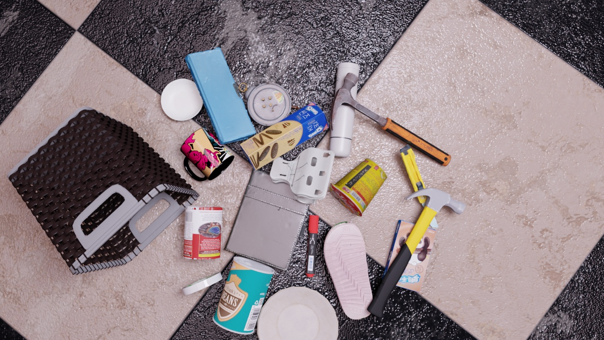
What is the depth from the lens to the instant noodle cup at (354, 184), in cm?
101.0
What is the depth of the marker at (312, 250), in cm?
103.3
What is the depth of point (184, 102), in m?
1.053
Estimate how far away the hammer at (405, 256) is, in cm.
98.8
